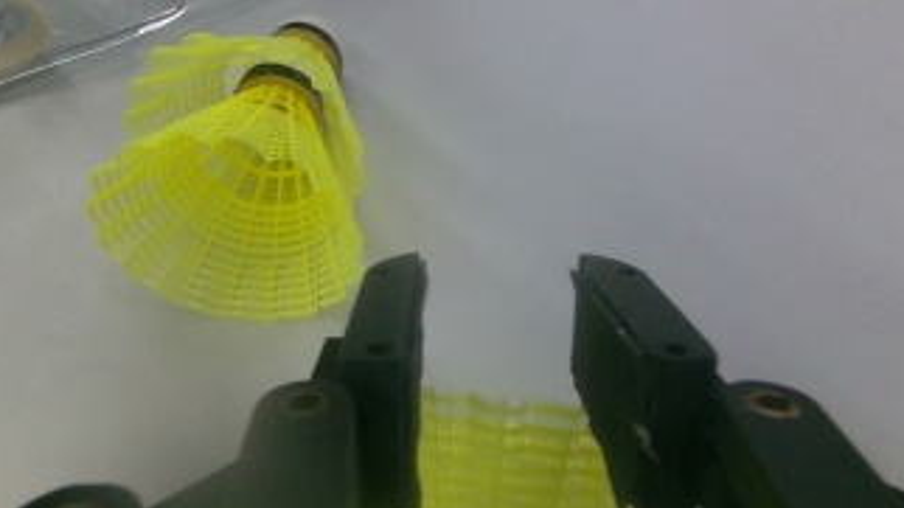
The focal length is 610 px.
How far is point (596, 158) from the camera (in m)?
0.204
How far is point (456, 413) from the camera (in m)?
0.153
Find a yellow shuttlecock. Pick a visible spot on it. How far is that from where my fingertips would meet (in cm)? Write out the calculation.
Where the fingertips would meet: pixel (494, 301), depth ≈ 11.2 cm
Yellow shuttlecock: pixel (228, 183), depth ≈ 18.0 cm
Ahead = object depth - fingertip depth = 18.0 - 11.2 = 6.8 cm
Right of the fingertips ≈ -7.3 cm
Down from the fingertips ≈ -3.1 cm
Total distance = sqrt(ahead^2 + right^2 + down^2) = sqrt(6.8^2 + (-7.3)^2 + (-3.1)^2) = 10.4 cm
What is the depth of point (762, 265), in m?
0.180
